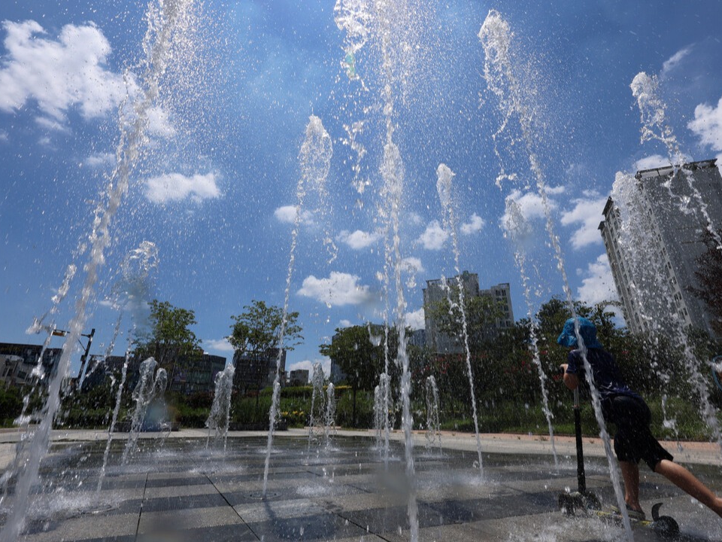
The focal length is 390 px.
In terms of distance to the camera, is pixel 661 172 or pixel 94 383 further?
pixel 661 172

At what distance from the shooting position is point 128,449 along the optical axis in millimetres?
9458

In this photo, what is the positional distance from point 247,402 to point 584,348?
68.7ft

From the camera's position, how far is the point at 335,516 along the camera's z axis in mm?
3209

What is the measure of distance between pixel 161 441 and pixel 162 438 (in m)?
1.26

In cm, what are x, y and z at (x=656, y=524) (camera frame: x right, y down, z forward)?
(204, 175, 268)

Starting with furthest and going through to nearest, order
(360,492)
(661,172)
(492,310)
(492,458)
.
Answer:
(661,172)
(492,310)
(492,458)
(360,492)

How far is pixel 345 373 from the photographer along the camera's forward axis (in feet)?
82.8

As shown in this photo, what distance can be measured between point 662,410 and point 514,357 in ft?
24.2

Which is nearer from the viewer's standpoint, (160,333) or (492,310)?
(160,333)

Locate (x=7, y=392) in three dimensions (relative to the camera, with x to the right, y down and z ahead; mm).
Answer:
(-17314, 5983, 19713)

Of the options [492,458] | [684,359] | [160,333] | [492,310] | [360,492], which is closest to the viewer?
[360,492]

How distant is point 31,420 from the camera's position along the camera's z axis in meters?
20.0

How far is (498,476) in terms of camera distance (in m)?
5.33

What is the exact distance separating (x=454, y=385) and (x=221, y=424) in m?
12.5

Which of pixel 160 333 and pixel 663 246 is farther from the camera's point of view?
pixel 663 246

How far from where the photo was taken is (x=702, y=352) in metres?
18.1

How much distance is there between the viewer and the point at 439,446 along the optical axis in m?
10.6

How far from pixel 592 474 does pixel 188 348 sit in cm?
2253

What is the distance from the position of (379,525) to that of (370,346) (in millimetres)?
22528

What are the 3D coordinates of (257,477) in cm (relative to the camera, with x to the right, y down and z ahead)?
(-137, 275, 526)

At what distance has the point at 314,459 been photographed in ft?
24.6

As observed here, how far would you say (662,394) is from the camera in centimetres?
1661
